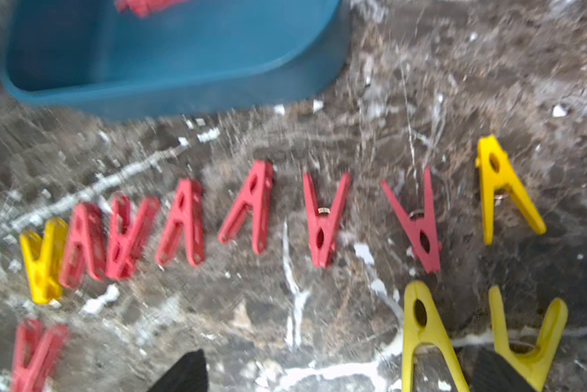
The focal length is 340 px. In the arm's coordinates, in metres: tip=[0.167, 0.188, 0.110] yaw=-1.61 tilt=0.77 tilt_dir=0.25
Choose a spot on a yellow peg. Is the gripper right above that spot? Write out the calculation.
Yellow peg: at (531, 364)
Going straight down, the gripper lands at: (390, 314)
Gap right in the image ≈ 0.069 m
Gap up in the image ≈ -0.016 m
Image right, in the arm's axes = (cos(yaw), sin(yaw)) = (cos(-1.61), sin(-1.61)) = (-0.039, -0.999)
Image up, in the arm's axes = (-sin(yaw), cos(yaw)) = (0.999, -0.039)
Move = gap right × image right + gap up × image up = 0.069 × (-0.039, -0.999) + (-0.016) × (0.999, -0.039) = (-0.019, -0.068) m
Target = tip + move = (0.167, 0.188) + (-0.019, -0.068) = (0.148, 0.120) m
Distance to move = √((-0.019)² + (-0.068)²) = 0.071 m
Lined up (within 0.02 m)? 0.071 ≥ 0.02, so no
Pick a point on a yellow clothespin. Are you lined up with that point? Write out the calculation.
Yellow clothespin: at (425, 330)
Going straight down, the gripper lands at: (390, 314)
Gap right in the image ≈ 0.020 m
Gap up in the image ≈ -0.004 m
Image right, in the arm's axes = (cos(yaw), sin(yaw)) = (cos(-1.61), sin(-1.61)) = (-0.039, -0.999)
Image up, in the arm's axes = (-sin(yaw), cos(yaw)) = (0.999, -0.039)
Move = gap right × image right + gap up × image up = 0.020 × (-0.039, -0.999) + (-0.004) × (0.999, -0.039) = (-0.005, -0.020) m
Target = tip + move = (0.167, 0.188) + (-0.005, -0.020) = (0.162, 0.168) m
Distance to move = √((-0.005)² + (-0.020)²) = 0.021 m
Lined up (within 0.02 m)? 0.021 ≥ 0.02, so no
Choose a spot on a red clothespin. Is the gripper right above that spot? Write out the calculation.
Red clothespin: at (422, 228)
Going straight down, the gripper lands at: (390, 314)
Gap right in the image ≈ 0.021 m
Gap up in the image ≈ 0.044 m
Image right, in the arm's axes = (cos(yaw), sin(yaw)) = (cos(-1.61), sin(-1.61)) = (-0.039, -0.999)
Image up, in the arm's axes = (-sin(yaw), cos(yaw)) = (0.999, -0.039)
Move = gap right × image right + gap up × image up = 0.021 × (-0.039, -0.999) + 0.044 × (0.999, -0.039) = (0.043, -0.023) m
Target = tip + move = (0.167, 0.188) + (0.043, -0.023) = (0.210, 0.165) m
Distance to move = √(0.043² + (-0.023)²) = 0.049 m
Lined up (within 0.02 m)? 0.049 ≥ 0.02, so no
